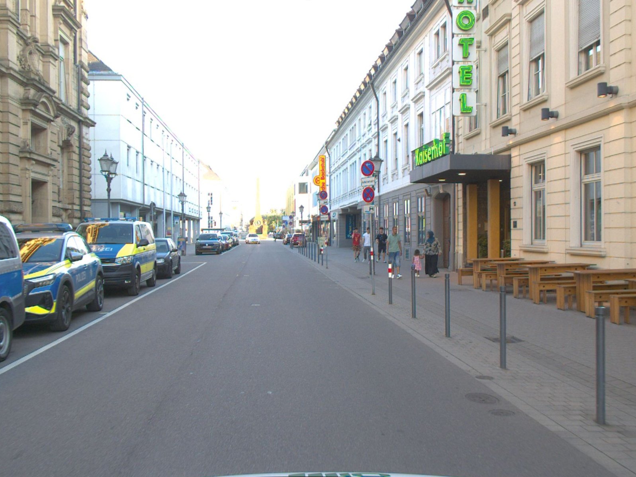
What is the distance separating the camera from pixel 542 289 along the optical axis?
14557 millimetres

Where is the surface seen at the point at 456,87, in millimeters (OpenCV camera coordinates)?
(4773, -4953, 22202)

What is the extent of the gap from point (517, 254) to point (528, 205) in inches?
59.9

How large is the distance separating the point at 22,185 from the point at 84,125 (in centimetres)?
1015

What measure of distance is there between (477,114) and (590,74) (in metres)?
8.99

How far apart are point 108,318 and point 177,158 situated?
61.2 metres

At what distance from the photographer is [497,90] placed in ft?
70.6

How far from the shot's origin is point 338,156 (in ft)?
223

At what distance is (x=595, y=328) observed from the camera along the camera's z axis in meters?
10.5

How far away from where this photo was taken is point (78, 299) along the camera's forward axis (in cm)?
1157

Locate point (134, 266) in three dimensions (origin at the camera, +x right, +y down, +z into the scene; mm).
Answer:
(-4708, 678, 16381)

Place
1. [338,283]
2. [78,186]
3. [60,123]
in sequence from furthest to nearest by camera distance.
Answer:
[78,186] → [60,123] → [338,283]

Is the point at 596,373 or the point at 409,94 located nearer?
the point at 596,373

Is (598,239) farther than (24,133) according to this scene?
No

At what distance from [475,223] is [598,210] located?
9555 mm

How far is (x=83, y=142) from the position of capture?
34.3m

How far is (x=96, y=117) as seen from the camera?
4264cm

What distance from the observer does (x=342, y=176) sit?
63139 millimetres

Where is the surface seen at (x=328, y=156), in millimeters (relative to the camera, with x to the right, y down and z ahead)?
(1185, -9263, 76246)

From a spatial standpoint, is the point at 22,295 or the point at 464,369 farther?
the point at 22,295

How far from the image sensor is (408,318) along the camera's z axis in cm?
1217

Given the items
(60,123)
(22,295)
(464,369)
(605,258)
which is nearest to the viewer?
(464,369)

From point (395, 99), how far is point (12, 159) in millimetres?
22245
